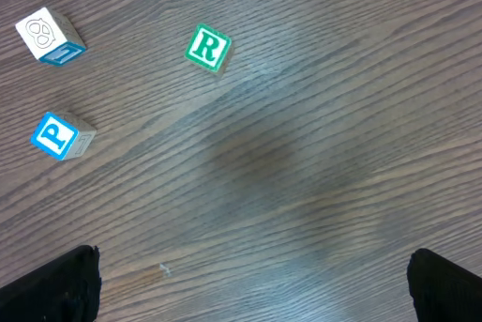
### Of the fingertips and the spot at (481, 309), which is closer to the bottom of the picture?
the spot at (481, 309)

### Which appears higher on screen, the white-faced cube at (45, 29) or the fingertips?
the white-faced cube at (45, 29)

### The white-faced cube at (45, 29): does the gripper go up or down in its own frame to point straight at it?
up

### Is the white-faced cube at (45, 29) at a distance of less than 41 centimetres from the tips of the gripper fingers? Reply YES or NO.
YES

